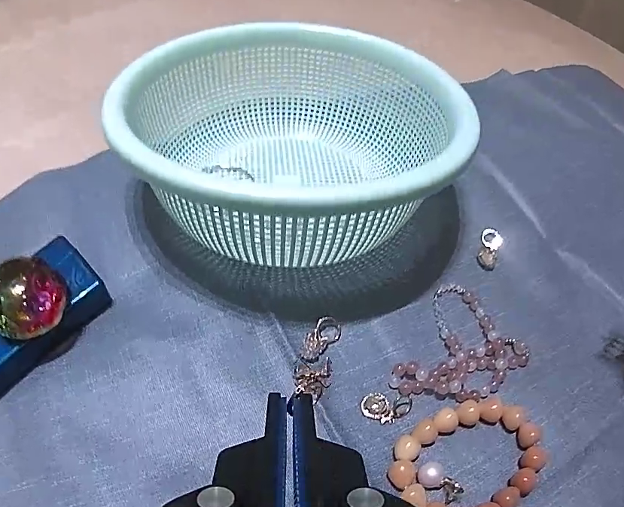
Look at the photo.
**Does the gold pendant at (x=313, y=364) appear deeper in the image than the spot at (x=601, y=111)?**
No.

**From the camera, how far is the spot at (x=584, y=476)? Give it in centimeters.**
17.6

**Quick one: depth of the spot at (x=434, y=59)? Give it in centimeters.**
44.7

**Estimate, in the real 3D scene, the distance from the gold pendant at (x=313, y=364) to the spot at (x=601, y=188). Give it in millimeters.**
280

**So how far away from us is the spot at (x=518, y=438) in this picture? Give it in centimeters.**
18.8

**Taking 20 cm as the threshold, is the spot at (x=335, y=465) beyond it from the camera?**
No.

